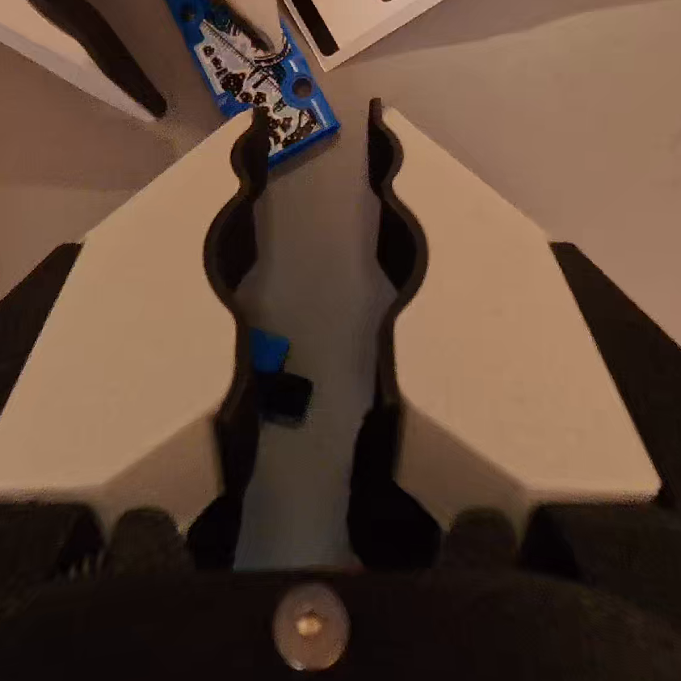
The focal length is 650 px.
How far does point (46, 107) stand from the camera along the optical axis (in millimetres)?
160

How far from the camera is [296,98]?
5.78 inches

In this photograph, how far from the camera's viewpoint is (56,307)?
8.2 cm

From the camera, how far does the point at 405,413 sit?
0.075 metres
